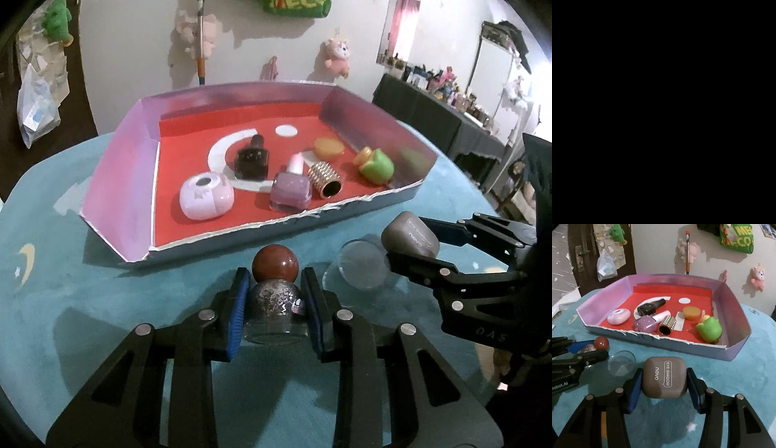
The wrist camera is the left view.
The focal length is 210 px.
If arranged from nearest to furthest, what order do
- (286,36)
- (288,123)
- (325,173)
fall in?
1. (325,173)
2. (288,123)
3. (286,36)

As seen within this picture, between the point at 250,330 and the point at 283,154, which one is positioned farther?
the point at 283,154

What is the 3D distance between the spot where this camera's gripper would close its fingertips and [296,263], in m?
0.022

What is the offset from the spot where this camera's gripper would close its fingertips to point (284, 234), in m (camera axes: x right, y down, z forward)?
(0.009, -0.022, 0.043)

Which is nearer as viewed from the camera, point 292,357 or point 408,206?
point 292,357

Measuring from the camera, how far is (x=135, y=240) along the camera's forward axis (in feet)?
0.492

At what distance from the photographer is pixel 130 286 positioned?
12.9cm

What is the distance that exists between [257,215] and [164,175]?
0.120 metres

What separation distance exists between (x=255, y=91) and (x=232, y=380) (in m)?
0.333

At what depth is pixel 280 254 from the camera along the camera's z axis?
11.3 centimetres

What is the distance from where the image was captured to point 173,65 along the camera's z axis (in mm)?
783

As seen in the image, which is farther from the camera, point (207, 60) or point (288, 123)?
point (207, 60)

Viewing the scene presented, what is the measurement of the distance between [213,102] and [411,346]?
1.066 ft

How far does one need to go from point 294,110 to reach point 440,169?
287 millimetres

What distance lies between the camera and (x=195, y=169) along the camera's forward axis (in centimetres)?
22.1

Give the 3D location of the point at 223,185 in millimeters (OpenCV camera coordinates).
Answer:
(-41, -27, 167)

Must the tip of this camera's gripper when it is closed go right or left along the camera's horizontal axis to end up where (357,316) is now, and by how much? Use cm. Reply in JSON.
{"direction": "right", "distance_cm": 3.4}

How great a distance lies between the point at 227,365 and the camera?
0.107 metres

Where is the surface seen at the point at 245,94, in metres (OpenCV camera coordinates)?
(-0.042, -0.182, 0.270)

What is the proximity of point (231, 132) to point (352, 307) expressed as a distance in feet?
0.847

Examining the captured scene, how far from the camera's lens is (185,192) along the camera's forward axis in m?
0.161

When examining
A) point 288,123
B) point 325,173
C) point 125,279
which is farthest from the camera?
point 288,123

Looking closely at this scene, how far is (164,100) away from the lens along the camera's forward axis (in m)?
0.231

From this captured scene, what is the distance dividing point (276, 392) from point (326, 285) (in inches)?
3.36

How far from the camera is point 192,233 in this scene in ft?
0.536

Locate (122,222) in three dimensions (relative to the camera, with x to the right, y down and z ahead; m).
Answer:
(-0.117, 0.002, 0.134)

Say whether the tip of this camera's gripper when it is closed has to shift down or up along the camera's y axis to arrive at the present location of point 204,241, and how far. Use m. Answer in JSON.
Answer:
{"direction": "up", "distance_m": 0.021}
